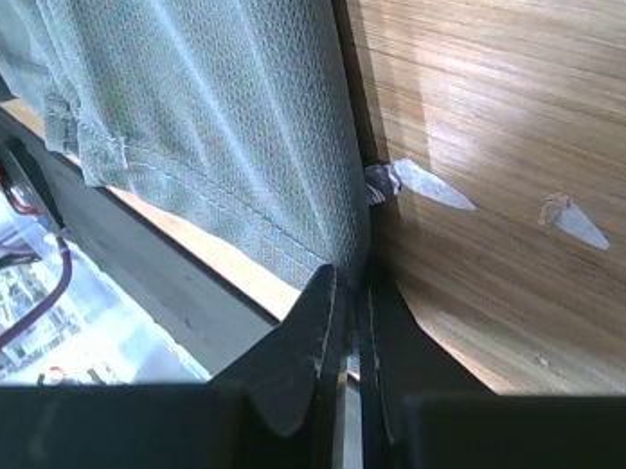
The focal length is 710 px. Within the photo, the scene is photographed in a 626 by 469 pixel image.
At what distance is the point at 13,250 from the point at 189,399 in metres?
0.920

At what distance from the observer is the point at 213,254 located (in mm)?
251

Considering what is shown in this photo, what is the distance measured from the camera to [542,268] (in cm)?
10.3

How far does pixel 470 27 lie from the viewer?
0.084 m

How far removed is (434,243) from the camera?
124mm

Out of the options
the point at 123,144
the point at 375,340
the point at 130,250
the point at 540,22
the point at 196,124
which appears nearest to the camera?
the point at 540,22

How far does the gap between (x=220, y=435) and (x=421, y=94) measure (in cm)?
7.4

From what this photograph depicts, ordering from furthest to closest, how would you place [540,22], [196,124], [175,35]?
[196,124] → [175,35] → [540,22]

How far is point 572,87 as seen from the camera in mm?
77

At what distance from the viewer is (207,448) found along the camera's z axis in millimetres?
35

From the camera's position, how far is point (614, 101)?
0.240 feet

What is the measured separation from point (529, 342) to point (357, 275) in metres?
0.035

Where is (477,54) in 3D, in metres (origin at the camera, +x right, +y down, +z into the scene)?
(0.021, -0.022, 0.086)

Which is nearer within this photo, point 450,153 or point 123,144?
point 450,153

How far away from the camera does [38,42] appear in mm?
216

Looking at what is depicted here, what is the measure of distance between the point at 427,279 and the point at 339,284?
1.7 cm

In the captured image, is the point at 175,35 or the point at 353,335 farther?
the point at 175,35

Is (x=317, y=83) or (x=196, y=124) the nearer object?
(x=317, y=83)

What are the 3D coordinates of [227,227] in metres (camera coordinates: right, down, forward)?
(-0.022, -0.002, 0.187)

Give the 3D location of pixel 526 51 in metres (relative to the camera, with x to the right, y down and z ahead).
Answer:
(0.025, -0.021, 0.079)

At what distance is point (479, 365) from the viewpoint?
13.9 cm

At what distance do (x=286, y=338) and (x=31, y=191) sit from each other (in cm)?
39.5
